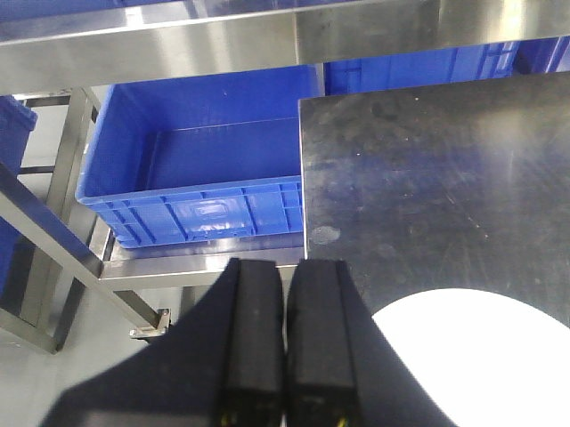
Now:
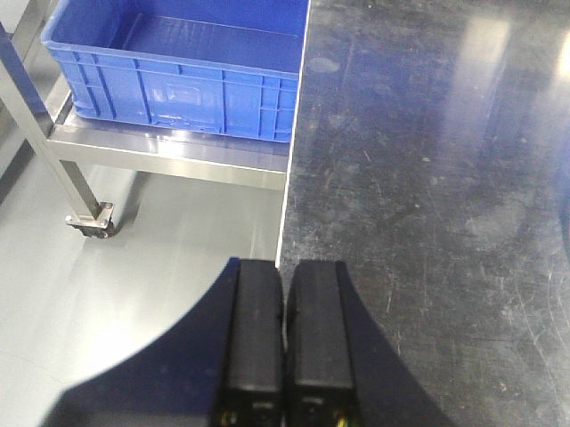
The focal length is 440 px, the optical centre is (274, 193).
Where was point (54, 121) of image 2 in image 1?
[101, 259]
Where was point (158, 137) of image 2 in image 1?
[197, 251]
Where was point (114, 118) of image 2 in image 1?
[154, 243]
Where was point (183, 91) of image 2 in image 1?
[209, 207]
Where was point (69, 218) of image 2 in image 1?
[132, 332]
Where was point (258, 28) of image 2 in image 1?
[269, 118]
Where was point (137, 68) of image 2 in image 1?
[165, 202]
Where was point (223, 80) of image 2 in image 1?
[244, 194]
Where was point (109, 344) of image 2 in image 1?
out of view
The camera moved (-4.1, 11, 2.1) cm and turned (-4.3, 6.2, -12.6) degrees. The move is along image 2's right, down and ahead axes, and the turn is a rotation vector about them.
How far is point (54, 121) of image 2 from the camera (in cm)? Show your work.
Match in image 1: (101, 259)
Lens distortion: small
With the camera's turn undone = (101, 259) rotated by (4.3, -6.2, 12.6) degrees = (38, 182)
Disparity in y = 182 − 121 = 61 px
Pixels from centre = 182 − 193 = -11 px
Depth = (focal length × move down − pixels from centre × move ahead) / disparity = (440 × 11 − (-11) × 2.1) / 61 = (4840 − (-23.1)) / 61 = 4863.1 / 61 = 79.7 cm
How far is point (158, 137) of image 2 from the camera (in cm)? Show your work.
Match in image 1: (197, 251)
Lens distortion: small
With the camera's turn undone = (197, 251) rotated by (4.3, -6.2, 12.6) degrees = (140, 195)
Disparity in y = 195 − 137 = 58 px
Pixels from centre = 195 − 193 = 2 px
Depth = (focal length × move down − pixels from centre × move ahead) / disparity = (440 × 11 − 2 × 2.1) / 58 = (4840 − 4.2) / 58 = 4835.8 / 58 = 83.4 cm
